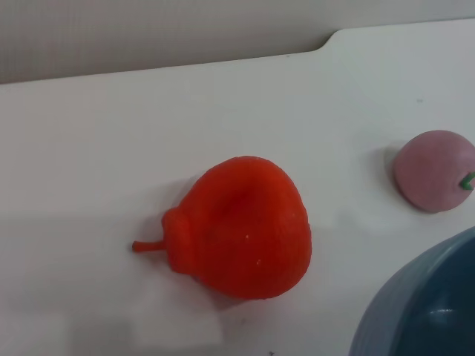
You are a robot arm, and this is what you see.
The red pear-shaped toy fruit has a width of 8 centimeters.
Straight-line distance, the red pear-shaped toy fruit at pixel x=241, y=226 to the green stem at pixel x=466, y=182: 21 centimeters.
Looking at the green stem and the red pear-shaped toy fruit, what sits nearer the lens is the red pear-shaped toy fruit.
